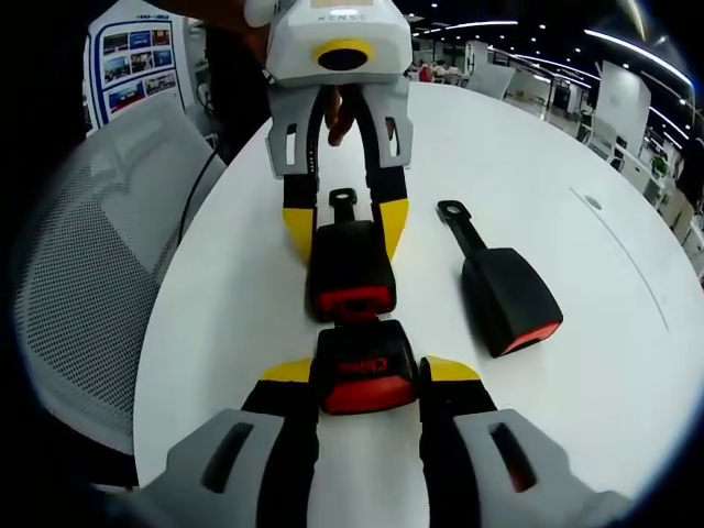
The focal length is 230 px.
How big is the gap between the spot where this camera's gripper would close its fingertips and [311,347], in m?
0.036

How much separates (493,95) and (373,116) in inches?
58.12

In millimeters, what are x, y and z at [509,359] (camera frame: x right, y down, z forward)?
(97, 65, 117)

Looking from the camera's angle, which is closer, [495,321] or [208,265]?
[495,321]

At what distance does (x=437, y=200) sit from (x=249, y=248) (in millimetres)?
194

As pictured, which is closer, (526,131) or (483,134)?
(483,134)

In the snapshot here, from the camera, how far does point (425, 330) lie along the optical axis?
0.139m

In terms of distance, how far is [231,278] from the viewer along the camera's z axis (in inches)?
6.86

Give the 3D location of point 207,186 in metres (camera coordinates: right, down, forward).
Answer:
(-0.248, -0.117, 0.308)

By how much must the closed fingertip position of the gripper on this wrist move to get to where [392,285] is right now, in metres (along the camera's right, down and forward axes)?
(0.015, -0.046, 0.007)

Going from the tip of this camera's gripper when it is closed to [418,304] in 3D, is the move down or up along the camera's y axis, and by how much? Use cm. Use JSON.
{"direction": "up", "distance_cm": 3.1}

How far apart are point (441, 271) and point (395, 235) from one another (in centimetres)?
4.5

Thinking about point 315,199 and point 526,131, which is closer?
point 315,199

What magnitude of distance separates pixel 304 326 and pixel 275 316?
0.075ft

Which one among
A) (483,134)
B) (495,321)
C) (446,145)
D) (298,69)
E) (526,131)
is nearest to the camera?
(298,69)

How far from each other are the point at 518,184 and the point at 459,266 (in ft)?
0.674

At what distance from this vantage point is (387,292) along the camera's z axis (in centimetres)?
13.1

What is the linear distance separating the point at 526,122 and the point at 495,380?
946 mm

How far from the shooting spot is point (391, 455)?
88 mm

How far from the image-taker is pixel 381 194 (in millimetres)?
156

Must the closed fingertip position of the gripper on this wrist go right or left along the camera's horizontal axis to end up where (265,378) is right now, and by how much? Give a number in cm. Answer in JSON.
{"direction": "left", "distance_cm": 4.3}

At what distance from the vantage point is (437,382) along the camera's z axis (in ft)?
0.267

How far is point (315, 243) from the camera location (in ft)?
0.539

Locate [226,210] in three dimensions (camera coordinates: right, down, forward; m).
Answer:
(-0.163, -0.058, 0.246)

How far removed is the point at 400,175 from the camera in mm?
153

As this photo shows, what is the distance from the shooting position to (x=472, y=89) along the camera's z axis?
115.7 centimetres

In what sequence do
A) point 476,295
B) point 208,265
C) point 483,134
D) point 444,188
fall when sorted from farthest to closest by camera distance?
1. point 483,134
2. point 444,188
3. point 208,265
4. point 476,295
